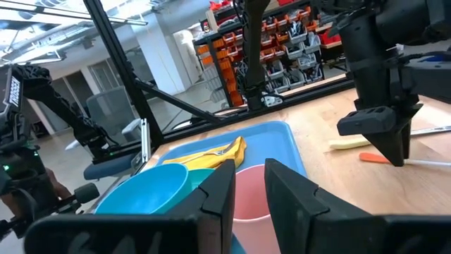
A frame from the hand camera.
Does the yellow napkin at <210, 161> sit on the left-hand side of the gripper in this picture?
Yes.
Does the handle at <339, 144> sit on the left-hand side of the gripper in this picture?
No.
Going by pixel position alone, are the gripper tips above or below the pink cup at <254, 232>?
Above.
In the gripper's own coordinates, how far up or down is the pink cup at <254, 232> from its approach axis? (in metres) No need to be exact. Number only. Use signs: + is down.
0.09
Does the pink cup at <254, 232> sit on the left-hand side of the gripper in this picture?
No.
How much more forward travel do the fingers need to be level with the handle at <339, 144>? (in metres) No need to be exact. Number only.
0.27
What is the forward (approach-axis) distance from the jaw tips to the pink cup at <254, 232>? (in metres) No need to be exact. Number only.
0.05
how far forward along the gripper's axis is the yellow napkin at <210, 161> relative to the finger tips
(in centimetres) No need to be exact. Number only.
33
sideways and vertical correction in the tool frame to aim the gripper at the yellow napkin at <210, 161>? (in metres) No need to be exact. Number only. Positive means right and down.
-0.05, 0.18
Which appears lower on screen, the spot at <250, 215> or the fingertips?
The spot at <250, 215>.
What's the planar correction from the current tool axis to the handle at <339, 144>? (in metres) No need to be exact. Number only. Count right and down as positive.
0.19, 0.12
